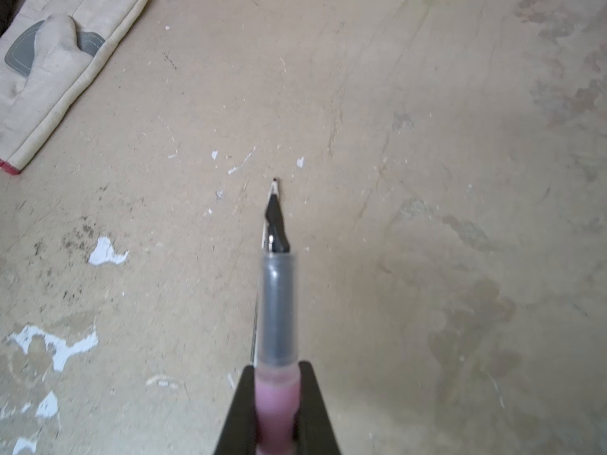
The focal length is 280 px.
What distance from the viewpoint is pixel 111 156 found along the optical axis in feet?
0.724

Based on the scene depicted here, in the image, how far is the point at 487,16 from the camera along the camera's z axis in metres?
0.267

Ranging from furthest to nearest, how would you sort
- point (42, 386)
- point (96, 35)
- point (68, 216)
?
point (96, 35), point (68, 216), point (42, 386)

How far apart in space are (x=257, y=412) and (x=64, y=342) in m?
0.186

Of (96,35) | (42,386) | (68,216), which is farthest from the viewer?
(96,35)

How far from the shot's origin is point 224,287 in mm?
185

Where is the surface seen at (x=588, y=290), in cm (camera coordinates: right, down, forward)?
(16.7, 3.5, 18.8)

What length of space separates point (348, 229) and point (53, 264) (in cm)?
22.5

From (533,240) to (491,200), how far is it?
1.29 inches

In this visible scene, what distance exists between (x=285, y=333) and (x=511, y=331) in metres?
0.170

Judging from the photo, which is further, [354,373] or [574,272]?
[574,272]

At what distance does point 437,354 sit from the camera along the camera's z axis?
174 mm

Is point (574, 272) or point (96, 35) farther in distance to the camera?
point (96, 35)

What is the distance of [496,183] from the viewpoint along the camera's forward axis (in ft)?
0.694

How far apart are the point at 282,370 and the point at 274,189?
0.509ft

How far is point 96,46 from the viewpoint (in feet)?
0.812

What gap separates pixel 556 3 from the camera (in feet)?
0.889

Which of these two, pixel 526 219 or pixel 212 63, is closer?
pixel 526 219

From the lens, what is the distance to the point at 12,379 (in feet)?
0.535

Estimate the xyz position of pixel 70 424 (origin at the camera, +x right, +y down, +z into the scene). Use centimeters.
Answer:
(-14.6, 11.6, 15.6)

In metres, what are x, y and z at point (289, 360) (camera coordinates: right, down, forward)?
(-0.004, 0.031, 0.068)

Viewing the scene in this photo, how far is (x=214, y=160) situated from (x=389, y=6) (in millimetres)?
219

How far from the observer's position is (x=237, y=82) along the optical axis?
0.247m
